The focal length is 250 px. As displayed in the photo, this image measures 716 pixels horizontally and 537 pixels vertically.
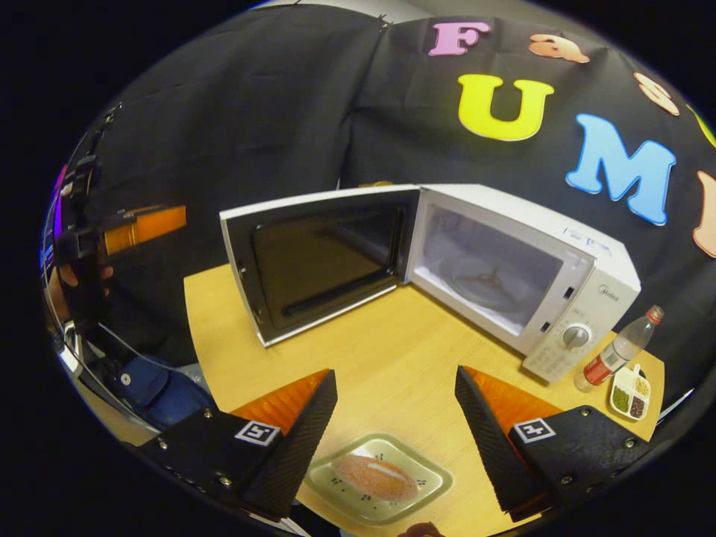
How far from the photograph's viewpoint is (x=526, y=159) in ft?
1.76

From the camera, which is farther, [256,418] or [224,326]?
[224,326]

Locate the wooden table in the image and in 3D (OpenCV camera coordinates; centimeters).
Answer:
[394, 336], at (6.4, 13.8, 40.9)

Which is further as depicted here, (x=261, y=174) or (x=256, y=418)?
(x=261, y=174)

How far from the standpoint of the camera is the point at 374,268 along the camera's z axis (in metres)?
0.47

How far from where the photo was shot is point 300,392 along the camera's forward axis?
11.4 cm

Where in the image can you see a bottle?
(617,350)

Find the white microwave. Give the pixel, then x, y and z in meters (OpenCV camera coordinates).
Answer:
[573,283], at (0.281, 0.021, 0.221)

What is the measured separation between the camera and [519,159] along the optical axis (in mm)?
555

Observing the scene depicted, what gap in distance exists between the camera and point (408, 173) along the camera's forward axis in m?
0.86

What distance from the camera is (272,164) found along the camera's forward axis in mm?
1080

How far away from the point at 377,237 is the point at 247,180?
994 millimetres

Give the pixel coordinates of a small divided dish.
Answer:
(631, 391)

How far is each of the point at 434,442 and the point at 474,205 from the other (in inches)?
15.92

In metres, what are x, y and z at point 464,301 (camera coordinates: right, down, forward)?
(0.209, 0.075, 0.437)

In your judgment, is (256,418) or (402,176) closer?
(256,418)

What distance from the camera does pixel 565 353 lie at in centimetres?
24.1

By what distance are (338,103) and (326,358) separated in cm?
109.4

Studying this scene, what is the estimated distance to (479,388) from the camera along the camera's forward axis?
0.10 metres

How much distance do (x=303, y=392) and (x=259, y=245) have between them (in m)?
0.23

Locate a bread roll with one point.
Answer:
[379, 478]

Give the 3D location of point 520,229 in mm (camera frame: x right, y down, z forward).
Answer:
(230, -67, 284)
